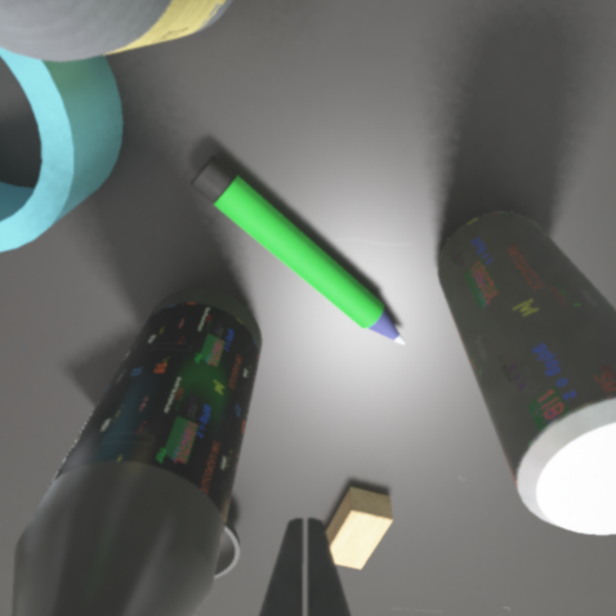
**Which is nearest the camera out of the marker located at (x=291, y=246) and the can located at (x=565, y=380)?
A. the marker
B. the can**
B

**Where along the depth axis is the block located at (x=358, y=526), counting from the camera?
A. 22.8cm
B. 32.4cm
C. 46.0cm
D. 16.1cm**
B

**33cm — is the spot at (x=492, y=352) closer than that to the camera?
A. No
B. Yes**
B

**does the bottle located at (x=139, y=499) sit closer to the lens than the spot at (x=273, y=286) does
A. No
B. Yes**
B

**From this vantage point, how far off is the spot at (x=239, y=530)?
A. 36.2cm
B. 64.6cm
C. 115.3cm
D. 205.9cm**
A

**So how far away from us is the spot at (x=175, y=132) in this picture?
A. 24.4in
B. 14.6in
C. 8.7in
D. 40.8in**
C

